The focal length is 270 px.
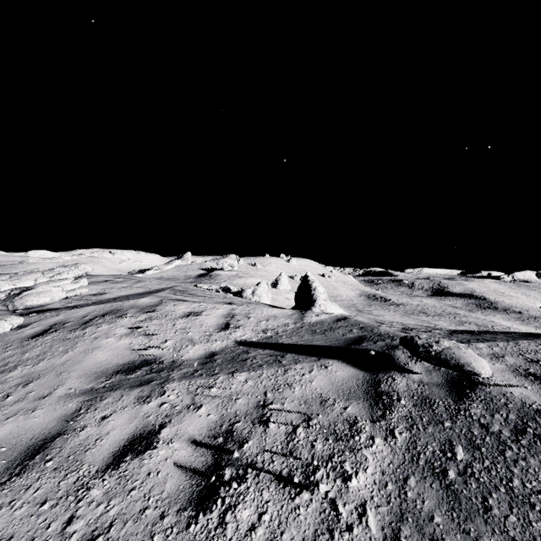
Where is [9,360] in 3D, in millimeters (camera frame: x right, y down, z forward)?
(-4918, 1698, 5102)

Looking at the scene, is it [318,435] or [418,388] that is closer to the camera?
[318,435]

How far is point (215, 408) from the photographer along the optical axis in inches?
140

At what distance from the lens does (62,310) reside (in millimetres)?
7547

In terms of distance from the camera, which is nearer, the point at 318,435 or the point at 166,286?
the point at 318,435

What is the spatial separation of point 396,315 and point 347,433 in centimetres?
7478

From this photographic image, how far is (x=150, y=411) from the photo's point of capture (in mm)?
3578

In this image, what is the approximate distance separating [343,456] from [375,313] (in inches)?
2575

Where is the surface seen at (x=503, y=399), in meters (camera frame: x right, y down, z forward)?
(2.81, 1.56, 3.27)

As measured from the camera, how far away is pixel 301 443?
3008mm

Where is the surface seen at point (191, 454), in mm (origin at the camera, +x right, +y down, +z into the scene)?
(-863, 2007, 2953)

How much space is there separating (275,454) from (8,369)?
16.7 ft

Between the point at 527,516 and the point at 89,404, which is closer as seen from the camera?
the point at 527,516

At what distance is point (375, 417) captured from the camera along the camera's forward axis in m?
3.29

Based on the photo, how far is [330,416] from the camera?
11.0 feet

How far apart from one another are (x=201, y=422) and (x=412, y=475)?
235 centimetres

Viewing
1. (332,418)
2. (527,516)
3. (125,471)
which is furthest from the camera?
(332,418)

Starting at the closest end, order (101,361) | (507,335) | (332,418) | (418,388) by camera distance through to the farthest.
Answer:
(332,418) → (418,388) → (101,361) → (507,335)

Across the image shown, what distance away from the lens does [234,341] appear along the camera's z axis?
610 cm

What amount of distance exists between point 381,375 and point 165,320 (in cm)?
497

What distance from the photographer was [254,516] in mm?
2354

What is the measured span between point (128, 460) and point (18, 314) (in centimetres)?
768

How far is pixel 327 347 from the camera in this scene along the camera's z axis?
5.14m
